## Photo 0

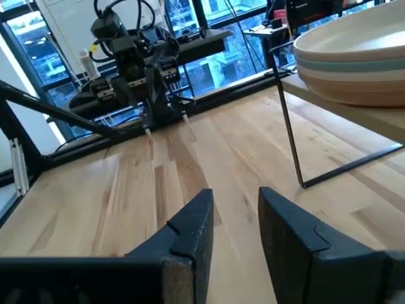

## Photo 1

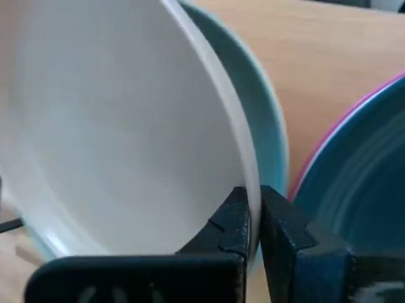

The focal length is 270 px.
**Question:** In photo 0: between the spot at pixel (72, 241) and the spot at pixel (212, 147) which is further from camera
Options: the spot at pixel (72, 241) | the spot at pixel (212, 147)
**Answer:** the spot at pixel (212, 147)

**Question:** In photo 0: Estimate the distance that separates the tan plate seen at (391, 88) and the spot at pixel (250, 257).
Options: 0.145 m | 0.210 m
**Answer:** 0.210 m

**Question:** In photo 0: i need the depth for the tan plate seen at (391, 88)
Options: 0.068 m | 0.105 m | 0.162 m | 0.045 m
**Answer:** 0.162 m

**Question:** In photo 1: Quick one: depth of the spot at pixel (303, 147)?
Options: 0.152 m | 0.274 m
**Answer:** 0.152 m

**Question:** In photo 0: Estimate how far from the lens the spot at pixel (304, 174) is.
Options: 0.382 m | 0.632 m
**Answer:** 0.382 m

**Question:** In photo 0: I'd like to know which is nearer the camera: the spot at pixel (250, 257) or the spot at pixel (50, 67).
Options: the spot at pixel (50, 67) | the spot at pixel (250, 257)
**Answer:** the spot at pixel (250, 257)

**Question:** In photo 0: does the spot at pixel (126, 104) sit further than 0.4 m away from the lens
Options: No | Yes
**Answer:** Yes

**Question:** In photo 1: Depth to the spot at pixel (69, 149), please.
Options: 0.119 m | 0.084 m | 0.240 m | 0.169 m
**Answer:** 0.169 m

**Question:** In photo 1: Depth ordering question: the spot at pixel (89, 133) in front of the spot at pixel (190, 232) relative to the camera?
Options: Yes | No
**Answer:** No

